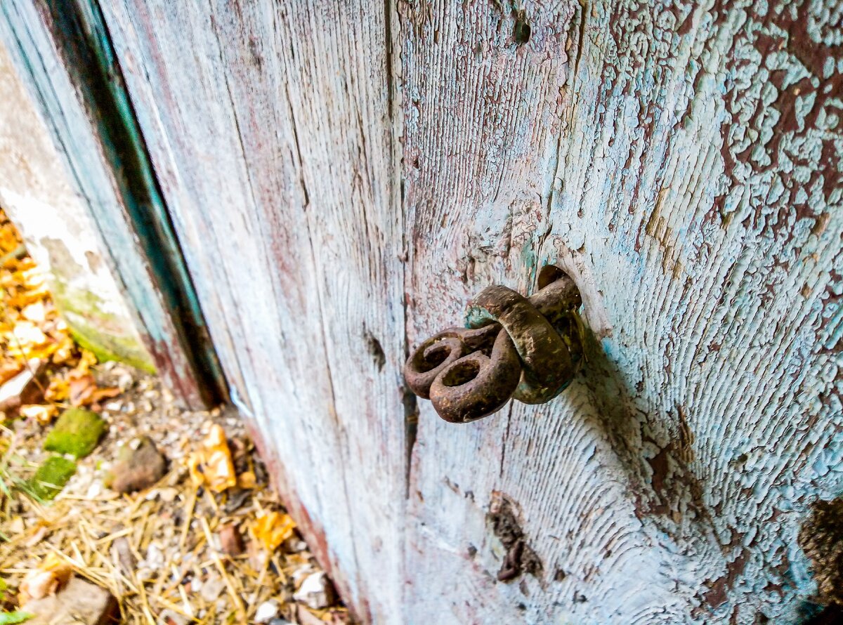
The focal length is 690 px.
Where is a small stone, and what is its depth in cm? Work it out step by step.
Pixel: (76, 432)
Edges: (43, 447), (104, 419)
Size in the image = sqrt((104 - 43)**2 + (447 - 419)**2) = 67 px
Actual size ~ 9.0 cm
Depth = focal length * actual size / size in the image = 690 * 9.0 / 67 = 92.7 cm
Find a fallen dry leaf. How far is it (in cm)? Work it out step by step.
Pixel: (213, 463)
Edges: (212, 425), (214, 492)
Size in the image = sqrt((214 - 212)**2 + (492 - 425)**2) = 67 px
Actual size ~ 8.6 cm
Depth = focal length * actual size / size in the image = 690 * 8.6 / 67 = 88.6 cm
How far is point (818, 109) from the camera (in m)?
0.28
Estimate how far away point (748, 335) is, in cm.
31.1
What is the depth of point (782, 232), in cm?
29.8
